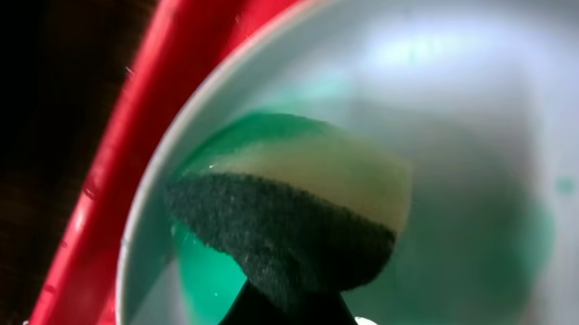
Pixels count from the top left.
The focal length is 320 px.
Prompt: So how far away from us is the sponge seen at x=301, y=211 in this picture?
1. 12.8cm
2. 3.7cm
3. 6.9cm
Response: 3. 6.9cm

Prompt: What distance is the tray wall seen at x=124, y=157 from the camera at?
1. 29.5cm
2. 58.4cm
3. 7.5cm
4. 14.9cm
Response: 3. 7.5cm

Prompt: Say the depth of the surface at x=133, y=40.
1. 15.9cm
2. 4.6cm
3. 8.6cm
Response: 3. 8.6cm

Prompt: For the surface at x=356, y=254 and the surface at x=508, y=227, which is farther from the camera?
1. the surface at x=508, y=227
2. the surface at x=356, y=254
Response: 1. the surface at x=508, y=227

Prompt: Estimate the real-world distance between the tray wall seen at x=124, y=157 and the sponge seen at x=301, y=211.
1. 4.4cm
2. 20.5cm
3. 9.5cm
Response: 1. 4.4cm

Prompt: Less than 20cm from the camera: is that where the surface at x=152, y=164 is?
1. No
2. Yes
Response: 2. Yes

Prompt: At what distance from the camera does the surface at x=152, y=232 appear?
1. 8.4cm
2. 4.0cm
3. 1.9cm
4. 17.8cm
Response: 1. 8.4cm

